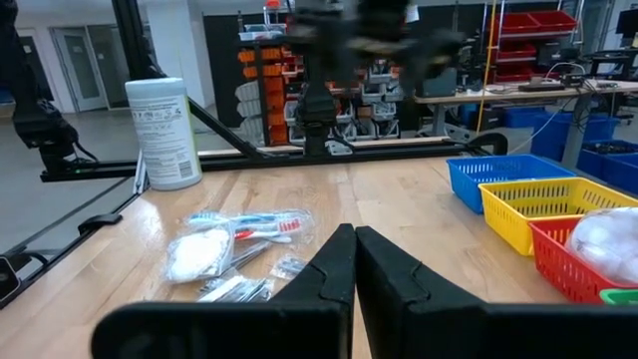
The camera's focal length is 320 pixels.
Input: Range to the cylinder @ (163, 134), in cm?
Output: 60.3 cm
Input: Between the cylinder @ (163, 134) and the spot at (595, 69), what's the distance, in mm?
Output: 5133 mm
